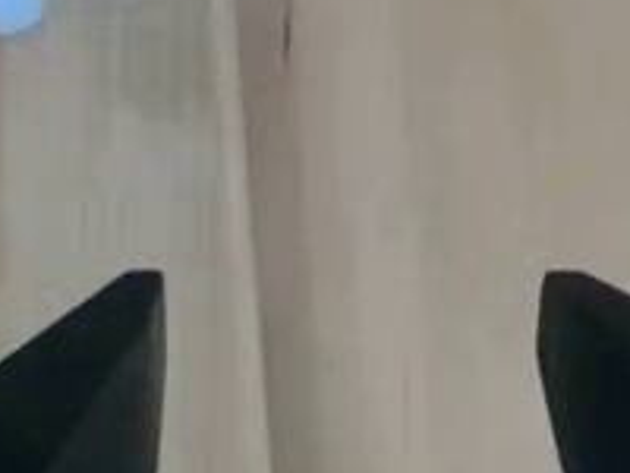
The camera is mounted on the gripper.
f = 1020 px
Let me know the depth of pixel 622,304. Approximately 0.101 metres.
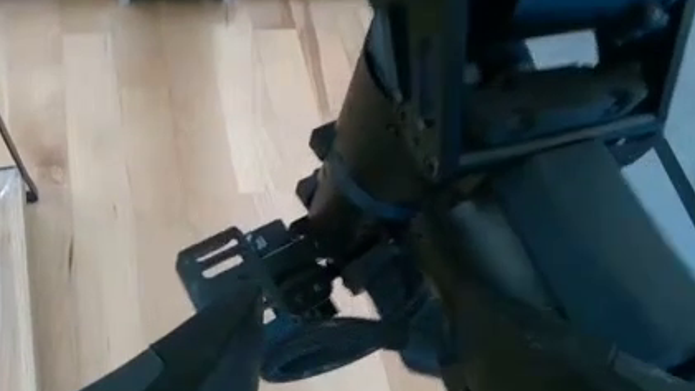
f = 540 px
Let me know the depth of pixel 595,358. Approximately 0.075 metres.
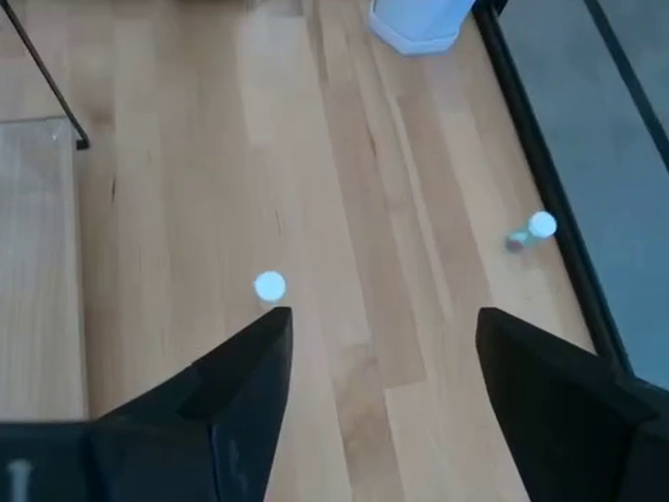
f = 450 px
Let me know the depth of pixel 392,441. Approximately 0.424 metres.
